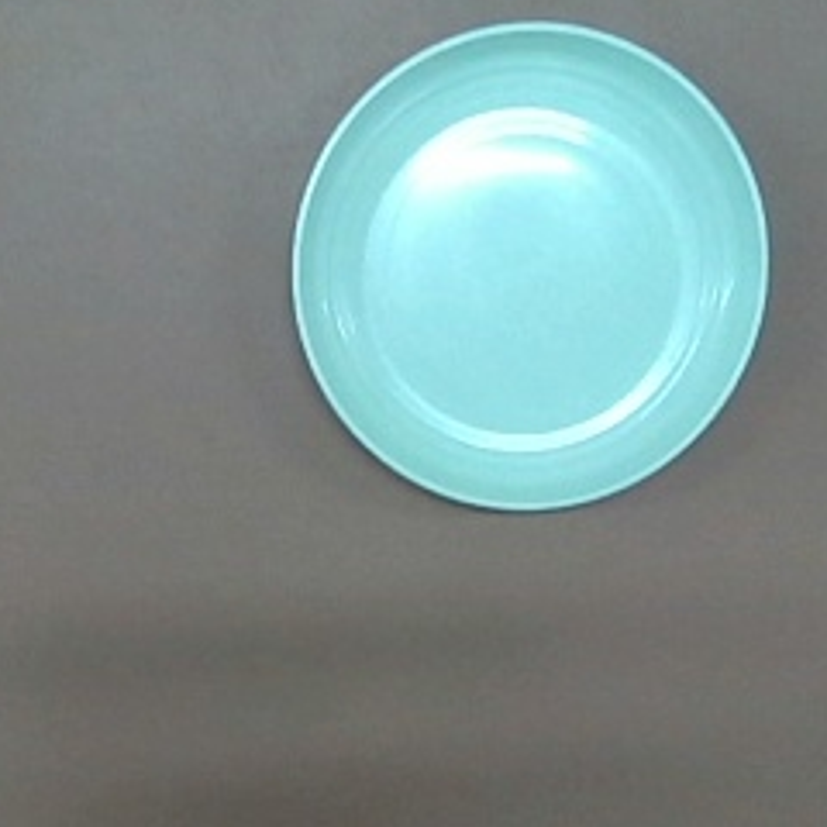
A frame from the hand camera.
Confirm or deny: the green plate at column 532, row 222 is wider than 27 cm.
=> No
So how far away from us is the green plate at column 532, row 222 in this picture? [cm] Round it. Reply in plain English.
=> 57 cm, roughly.
